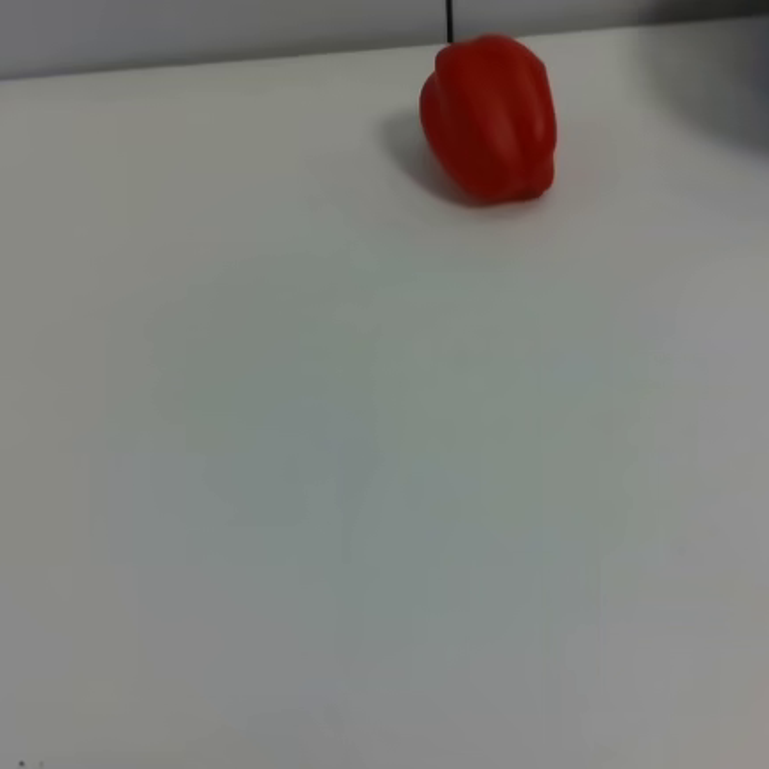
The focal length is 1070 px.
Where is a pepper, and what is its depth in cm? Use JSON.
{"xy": [488, 119], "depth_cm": 53.2}
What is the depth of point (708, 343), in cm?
48.6
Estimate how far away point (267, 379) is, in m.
0.487
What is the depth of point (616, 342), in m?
0.490
